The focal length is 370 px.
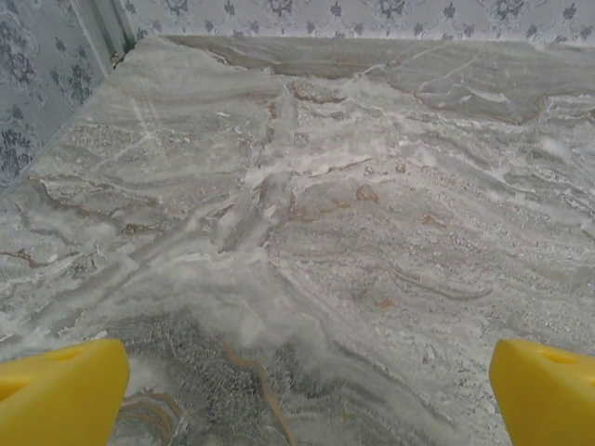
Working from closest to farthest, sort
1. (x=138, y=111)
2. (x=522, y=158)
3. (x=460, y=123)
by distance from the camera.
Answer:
(x=522, y=158)
(x=460, y=123)
(x=138, y=111)

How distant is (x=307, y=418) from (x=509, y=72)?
327 millimetres

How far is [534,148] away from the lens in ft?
0.826

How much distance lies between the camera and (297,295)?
18.5cm

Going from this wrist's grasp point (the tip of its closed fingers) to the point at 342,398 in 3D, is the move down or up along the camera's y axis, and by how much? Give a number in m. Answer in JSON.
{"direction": "down", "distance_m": 0.039}

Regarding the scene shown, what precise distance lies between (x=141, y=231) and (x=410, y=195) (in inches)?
6.47

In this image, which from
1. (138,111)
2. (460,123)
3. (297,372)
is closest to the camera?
(297,372)

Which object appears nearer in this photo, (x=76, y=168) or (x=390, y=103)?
(x=76, y=168)

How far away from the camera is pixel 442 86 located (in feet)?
1.007

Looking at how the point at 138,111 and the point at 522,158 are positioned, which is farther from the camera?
the point at 138,111

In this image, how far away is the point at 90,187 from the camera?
242 millimetres

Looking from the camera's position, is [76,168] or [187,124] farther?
[187,124]

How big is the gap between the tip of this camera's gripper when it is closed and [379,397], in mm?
78

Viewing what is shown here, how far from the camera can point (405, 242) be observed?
204 millimetres

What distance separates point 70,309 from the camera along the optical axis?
184 millimetres

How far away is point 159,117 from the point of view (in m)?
0.292

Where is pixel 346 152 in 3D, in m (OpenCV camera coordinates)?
(0.031, -0.049, 0.255)

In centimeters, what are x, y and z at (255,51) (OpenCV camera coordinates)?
(-4.6, -17.0, 36.0)

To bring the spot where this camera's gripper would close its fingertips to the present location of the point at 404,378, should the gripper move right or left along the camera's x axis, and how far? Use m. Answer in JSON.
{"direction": "right", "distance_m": 0.043}

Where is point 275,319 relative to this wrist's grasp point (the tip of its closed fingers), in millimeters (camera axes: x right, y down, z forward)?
(-14, 11, 84)

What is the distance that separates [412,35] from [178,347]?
387 millimetres

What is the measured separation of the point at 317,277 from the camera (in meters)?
0.191

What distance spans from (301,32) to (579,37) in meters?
0.291

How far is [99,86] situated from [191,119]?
0.365 feet

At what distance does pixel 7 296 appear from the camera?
0.190 m

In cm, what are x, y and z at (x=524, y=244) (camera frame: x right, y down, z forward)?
(12.3, 1.2, 20.0)

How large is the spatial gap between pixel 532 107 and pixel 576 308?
0.582 ft
